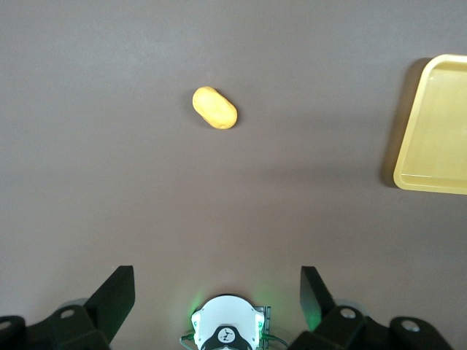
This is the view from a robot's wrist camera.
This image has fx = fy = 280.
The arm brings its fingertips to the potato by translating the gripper 0.026 meters to the left, 0.154 meters up and 0.351 meters forward.
